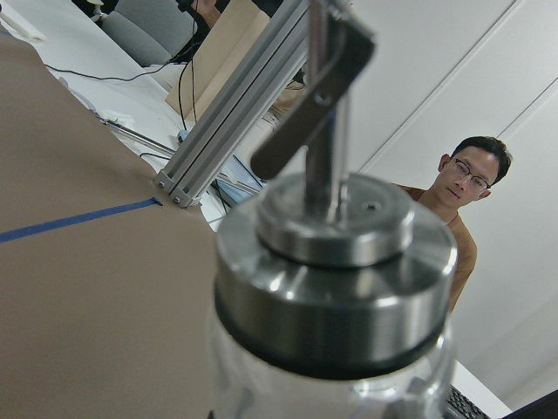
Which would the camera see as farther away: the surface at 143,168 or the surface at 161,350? the surface at 143,168
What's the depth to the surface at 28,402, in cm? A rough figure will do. about 27 cm
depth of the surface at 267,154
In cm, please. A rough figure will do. about 16 cm
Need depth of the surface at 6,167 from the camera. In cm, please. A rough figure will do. about 42 cm
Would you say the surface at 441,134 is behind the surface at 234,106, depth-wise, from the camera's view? yes
